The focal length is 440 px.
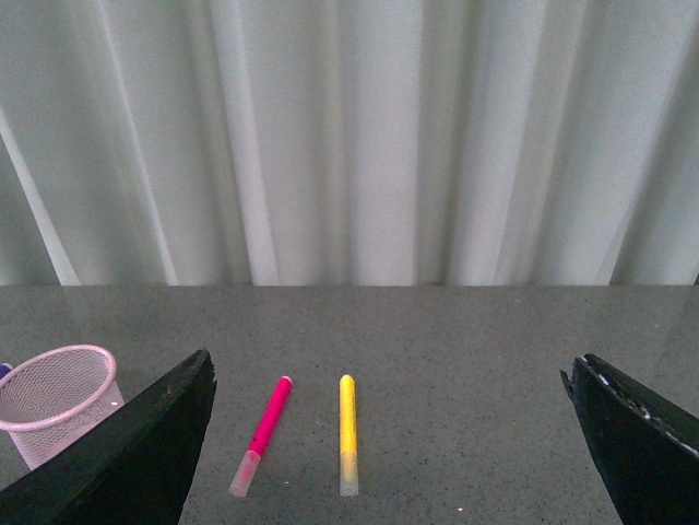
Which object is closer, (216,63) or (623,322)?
(216,63)

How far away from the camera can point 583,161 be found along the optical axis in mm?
578

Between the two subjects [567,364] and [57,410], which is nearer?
[57,410]

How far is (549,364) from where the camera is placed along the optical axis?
0.496 meters

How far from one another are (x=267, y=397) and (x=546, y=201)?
462mm

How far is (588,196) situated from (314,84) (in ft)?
1.312

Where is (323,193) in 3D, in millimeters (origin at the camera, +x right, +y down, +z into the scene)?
(-37, -105, 614)

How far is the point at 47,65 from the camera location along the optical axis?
517 millimetres

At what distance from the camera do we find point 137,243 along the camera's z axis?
26.68 inches

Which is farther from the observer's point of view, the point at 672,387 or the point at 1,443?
the point at 672,387

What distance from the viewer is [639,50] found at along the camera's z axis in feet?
1.627

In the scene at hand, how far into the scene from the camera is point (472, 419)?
42.7 centimetres

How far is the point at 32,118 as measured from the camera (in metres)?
0.534

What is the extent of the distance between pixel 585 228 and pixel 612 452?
24.27 inches

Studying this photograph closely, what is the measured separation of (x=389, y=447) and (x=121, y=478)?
1.195ft

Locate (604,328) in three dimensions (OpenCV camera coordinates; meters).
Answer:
(0.328, 0.078, 0.557)

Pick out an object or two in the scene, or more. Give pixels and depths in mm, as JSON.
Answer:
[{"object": "pink pen", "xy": [263, 432], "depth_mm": 403}]

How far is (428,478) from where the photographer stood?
1.215 feet
